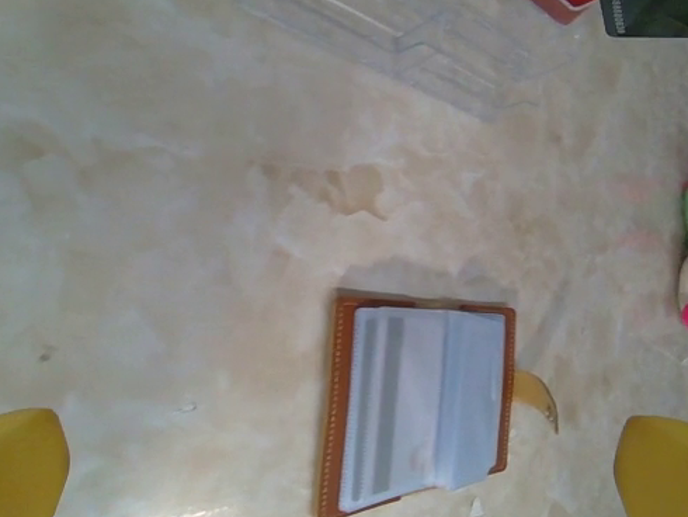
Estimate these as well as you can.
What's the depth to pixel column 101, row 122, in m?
It's 0.190 m away.

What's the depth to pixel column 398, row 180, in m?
It's 0.295 m away.

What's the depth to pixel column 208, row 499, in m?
It's 0.220 m away.

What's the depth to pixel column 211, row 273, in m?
It's 0.220 m away.

